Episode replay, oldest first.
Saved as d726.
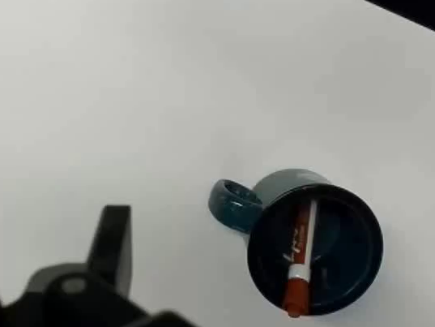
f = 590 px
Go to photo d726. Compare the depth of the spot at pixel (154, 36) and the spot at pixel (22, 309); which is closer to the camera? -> the spot at pixel (22, 309)
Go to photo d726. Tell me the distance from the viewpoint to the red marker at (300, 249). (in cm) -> approx. 48.2 centimetres
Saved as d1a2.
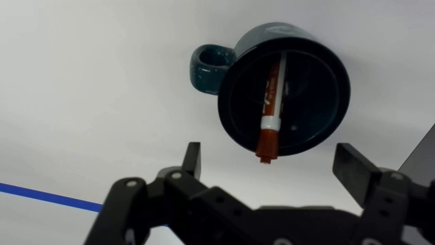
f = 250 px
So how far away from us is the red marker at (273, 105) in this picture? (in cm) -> approx. 22.5 centimetres
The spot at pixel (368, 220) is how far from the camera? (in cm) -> approx. 7.9 centimetres
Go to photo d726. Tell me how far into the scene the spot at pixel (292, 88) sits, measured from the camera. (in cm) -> approx. 52.1 centimetres
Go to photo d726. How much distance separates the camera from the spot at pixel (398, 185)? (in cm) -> approx. 54.6 centimetres
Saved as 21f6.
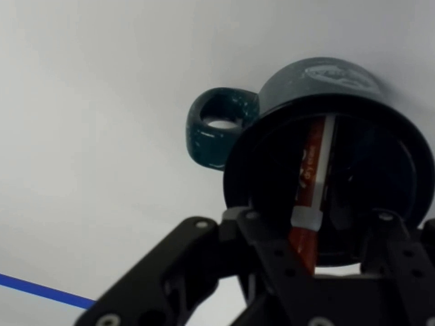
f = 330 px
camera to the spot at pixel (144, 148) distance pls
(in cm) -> approx. 28.2 centimetres
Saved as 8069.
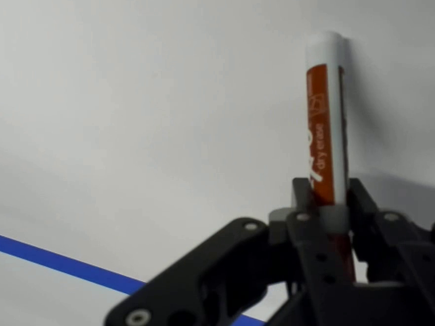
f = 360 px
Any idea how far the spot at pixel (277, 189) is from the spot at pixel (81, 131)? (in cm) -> approx. 14.2 centimetres
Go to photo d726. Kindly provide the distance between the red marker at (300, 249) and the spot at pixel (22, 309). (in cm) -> approx. 38.5 centimetres
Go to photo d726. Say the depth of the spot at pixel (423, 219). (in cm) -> approx. 55.4 centimetres
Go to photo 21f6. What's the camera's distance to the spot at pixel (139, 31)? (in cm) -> approx. 23.1 centimetres
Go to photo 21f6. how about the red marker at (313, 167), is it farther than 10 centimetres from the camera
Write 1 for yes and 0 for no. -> 1
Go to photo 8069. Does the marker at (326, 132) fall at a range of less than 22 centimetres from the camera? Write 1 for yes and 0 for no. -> 1
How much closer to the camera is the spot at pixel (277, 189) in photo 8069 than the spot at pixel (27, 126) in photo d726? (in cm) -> 28.5 centimetres
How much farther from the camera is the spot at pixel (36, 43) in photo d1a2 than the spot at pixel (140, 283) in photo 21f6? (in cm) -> 19.3 centimetres
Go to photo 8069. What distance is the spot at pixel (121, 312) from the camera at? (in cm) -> approx. 8.7 centimetres
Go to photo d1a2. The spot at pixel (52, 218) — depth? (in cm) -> approx. 47.6 centimetres
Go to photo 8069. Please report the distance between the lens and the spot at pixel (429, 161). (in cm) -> approx. 17.9 centimetres
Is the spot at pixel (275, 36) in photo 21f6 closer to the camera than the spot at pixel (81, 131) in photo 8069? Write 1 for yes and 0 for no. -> 1
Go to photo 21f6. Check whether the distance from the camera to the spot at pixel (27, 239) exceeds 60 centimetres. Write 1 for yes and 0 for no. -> 0
